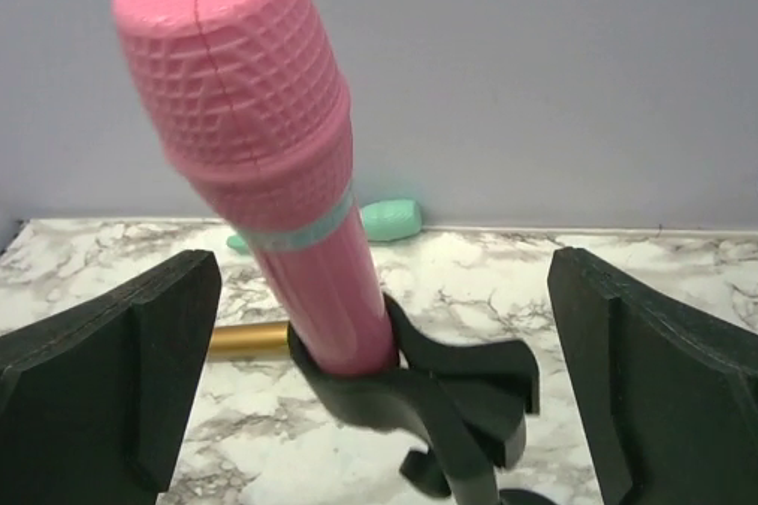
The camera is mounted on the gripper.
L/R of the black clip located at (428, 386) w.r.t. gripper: right
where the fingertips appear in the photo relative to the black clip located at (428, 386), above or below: above
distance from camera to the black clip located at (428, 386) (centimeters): 20
